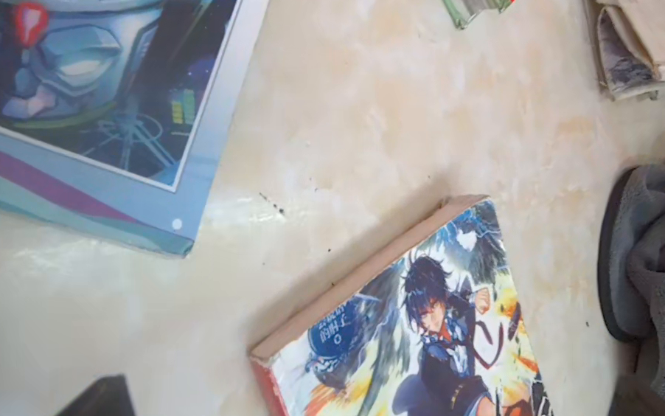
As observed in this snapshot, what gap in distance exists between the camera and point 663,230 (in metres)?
0.39

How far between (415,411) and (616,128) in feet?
1.08

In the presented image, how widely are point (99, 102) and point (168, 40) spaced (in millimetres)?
33

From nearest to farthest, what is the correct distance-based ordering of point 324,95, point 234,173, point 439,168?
point 234,173 → point 324,95 → point 439,168

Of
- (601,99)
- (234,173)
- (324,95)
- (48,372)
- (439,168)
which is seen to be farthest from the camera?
(601,99)

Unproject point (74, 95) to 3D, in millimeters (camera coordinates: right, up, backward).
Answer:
(-87, 37, -171)

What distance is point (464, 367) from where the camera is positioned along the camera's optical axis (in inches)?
10.35

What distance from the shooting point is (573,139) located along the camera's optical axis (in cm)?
38.3

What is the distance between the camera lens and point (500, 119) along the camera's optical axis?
0.33 m

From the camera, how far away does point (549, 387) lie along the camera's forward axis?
0.34 metres

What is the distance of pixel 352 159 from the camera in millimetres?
248

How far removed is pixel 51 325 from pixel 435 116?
0.21 metres

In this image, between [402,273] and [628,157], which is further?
[628,157]

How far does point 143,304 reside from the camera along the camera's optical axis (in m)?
0.19

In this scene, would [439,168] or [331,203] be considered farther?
[439,168]

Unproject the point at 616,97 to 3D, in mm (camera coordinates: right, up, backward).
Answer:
(250, 90, -406)

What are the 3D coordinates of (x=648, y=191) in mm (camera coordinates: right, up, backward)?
(269, 14, -404)

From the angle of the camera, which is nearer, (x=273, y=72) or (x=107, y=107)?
(x=107, y=107)

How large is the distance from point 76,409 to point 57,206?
96mm

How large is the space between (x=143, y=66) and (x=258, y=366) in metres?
0.12

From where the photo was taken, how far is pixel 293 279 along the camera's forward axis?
0.23 metres

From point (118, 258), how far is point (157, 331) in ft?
0.09

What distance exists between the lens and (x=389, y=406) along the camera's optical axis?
0.23m
